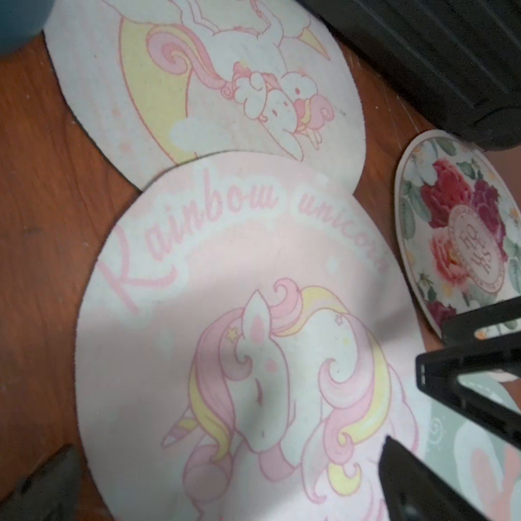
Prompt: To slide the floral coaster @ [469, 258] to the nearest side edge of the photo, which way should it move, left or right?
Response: Right

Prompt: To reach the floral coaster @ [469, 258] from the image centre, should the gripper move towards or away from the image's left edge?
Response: Away from

